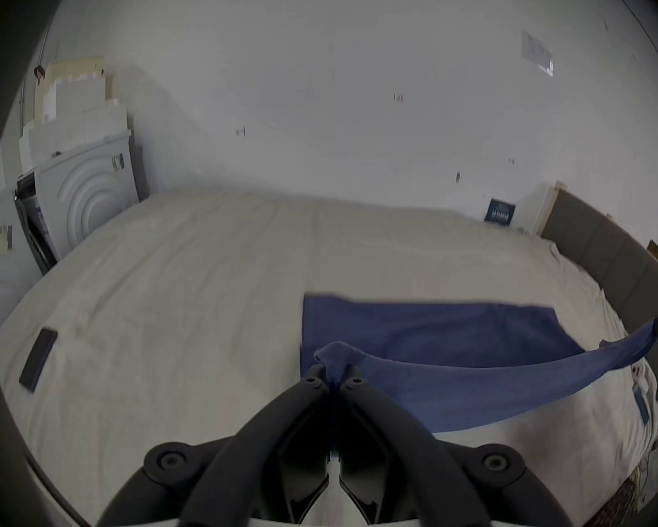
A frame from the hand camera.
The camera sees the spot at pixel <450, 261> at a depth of 23.7 inches.
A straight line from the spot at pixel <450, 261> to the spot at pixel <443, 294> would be 6.5 inches long.
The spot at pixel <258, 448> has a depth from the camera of 2.0 inches.
